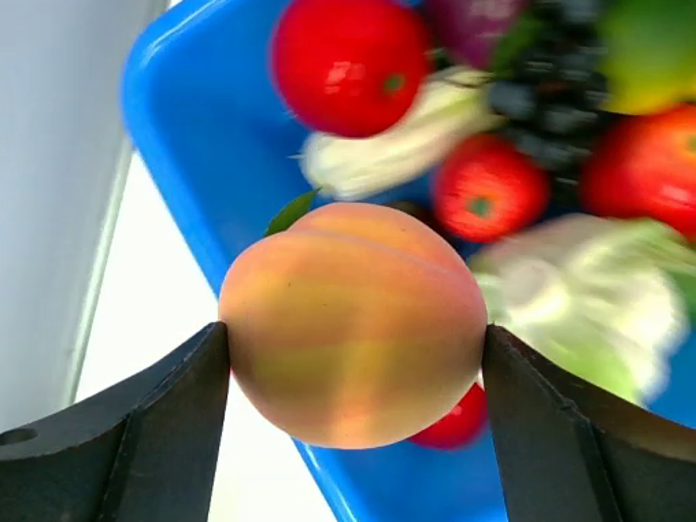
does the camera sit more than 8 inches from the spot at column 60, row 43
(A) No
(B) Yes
B
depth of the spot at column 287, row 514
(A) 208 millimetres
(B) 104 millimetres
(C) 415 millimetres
C
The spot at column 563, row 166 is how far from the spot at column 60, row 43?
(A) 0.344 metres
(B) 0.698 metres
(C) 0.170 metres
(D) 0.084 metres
A
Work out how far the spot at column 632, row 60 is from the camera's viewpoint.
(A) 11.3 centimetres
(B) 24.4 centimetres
B
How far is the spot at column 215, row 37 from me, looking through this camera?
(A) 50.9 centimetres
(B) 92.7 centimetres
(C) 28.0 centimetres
C
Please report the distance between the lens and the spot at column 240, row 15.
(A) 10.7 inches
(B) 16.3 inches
A
